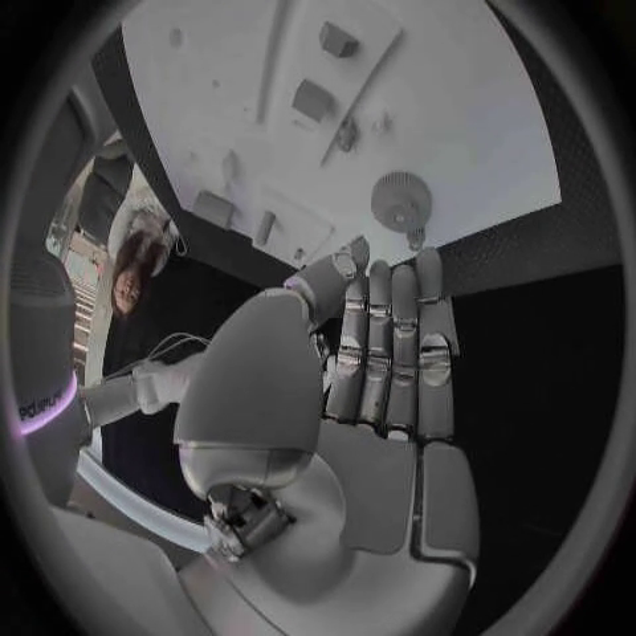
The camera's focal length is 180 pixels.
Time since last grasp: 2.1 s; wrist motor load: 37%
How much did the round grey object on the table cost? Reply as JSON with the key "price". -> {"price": "can't tell from the photo"}
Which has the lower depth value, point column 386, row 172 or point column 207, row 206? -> point column 386, row 172
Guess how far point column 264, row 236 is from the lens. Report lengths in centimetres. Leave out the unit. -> 20.7
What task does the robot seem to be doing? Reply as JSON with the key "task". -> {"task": "reaching toward small objects on a white table"}
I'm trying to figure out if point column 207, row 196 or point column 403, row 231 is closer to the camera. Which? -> point column 403, row 231
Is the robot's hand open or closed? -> Open, with fingers extended
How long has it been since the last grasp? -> 2.1 s
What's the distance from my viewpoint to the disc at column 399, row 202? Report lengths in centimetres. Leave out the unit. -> 13.9
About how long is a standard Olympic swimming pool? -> An Olympic swimming pool is 50 metres long.
